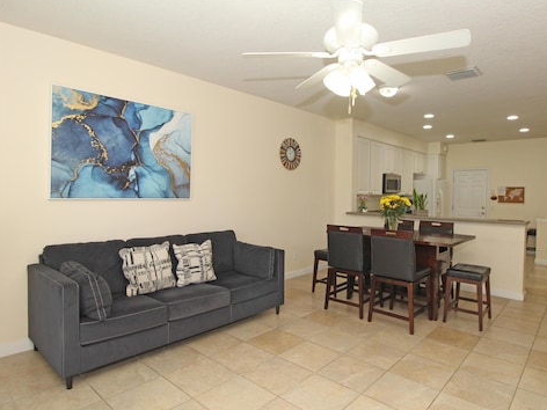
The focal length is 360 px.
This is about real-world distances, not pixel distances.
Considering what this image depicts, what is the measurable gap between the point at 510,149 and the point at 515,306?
16.7 ft

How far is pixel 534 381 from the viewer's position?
8.31 ft

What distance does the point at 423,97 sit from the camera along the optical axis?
4.69m

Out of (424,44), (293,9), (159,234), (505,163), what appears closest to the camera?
(424,44)

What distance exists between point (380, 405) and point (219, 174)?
3087 mm

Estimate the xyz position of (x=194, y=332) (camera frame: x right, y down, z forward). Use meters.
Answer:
(-0.69, 1.12, 3.18)

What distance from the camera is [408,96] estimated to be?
4.67 meters

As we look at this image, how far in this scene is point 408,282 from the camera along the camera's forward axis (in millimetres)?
3454

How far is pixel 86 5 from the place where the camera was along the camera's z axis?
2602 millimetres

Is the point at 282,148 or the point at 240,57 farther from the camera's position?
the point at 282,148

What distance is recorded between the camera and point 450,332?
3439mm

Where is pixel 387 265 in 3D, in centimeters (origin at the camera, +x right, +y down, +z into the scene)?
(117, 62, 359)

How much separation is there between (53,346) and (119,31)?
247 cm

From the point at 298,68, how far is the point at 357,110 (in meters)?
2.08

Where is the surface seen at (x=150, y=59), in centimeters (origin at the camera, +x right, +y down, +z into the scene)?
(-122, -145, 363)

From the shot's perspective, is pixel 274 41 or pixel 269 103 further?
pixel 269 103

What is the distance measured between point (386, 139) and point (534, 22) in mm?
4435

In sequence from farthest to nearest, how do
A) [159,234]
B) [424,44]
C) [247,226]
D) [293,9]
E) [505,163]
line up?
[505,163] → [247,226] → [159,234] → [293,9] → [424,44]

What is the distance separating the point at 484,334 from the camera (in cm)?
340

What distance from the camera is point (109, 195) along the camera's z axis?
139 inches

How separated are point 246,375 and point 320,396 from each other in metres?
0.60

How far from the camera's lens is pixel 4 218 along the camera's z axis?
3023 millimetres
